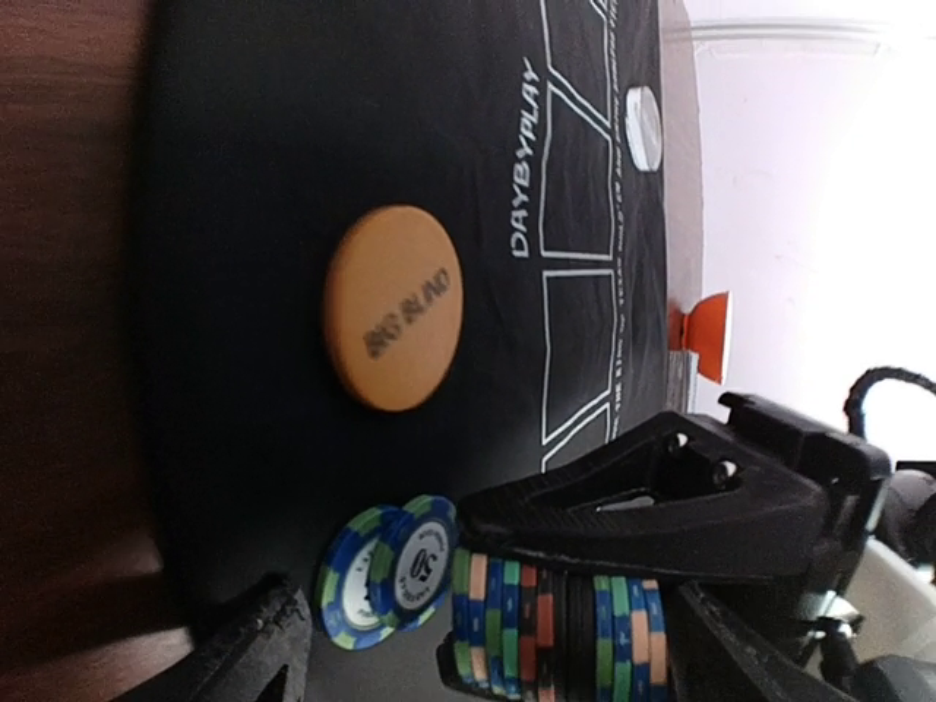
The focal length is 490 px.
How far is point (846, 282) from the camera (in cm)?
66.1
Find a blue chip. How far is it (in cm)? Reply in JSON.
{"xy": [411, 569], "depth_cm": 11.6}
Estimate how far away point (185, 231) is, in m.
0.066
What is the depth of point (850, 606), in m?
0.100
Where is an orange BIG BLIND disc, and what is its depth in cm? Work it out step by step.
Pixel: (395, 299)
Edge pixels: (394, 206), (394, 410)
Apparent span = 410 - 206 = 204 px
Actual span ≈ 4.7 cm
Distance = focal length × actual span / apparent span = 490 × 4.7 / 204 = 11.3 cm
